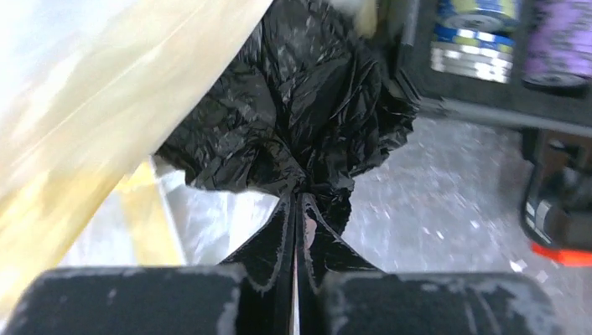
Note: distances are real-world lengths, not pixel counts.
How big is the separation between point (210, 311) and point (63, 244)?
0.17 metres

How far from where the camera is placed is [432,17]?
171 mm

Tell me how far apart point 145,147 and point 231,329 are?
159 millimetres

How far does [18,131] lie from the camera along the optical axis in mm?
157

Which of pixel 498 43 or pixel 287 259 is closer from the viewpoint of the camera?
pixel 287 259

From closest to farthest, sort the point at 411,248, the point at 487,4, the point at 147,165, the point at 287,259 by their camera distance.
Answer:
the point at 287,259 < the point at 487,4 < the point at 147,165 < the point at 411,248

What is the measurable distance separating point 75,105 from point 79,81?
0.01m

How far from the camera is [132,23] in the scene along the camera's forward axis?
0.525 ft

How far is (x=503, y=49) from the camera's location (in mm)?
165

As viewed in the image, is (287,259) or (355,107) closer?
(287,259)

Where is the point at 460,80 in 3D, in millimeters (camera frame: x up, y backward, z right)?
(43, -177, 82)

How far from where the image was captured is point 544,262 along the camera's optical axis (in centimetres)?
25.4

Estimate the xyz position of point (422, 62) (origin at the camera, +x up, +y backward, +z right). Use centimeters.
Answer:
(5.1, -17.3, 6.1)

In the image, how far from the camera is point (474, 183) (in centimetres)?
24.0

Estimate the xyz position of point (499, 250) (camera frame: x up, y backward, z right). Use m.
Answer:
(-0.057, -0.247, 0.140)

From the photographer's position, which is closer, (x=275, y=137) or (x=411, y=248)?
(x=275, y=137)

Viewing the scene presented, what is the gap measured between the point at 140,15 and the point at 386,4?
127 mm

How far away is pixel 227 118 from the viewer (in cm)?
17.0

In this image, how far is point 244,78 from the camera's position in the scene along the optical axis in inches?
6.71

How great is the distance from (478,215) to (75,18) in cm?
25.6

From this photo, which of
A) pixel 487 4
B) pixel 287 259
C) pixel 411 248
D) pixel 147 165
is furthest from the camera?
pixel 411 248

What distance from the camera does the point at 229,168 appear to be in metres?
0.17

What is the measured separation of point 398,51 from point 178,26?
0.10 meters
